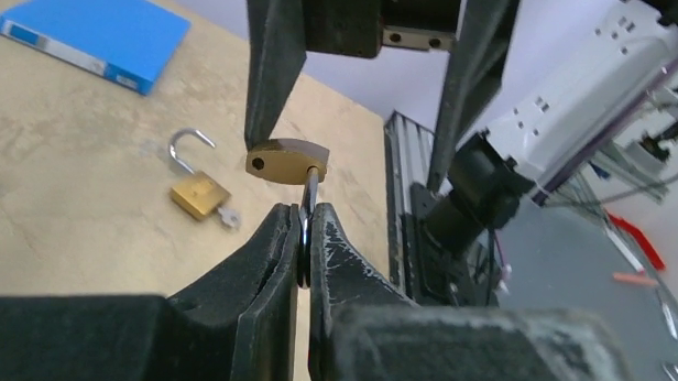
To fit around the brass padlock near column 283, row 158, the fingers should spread 19 mm.
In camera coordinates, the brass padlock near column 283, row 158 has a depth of 188 mm.
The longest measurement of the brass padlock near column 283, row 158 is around 33 mm.
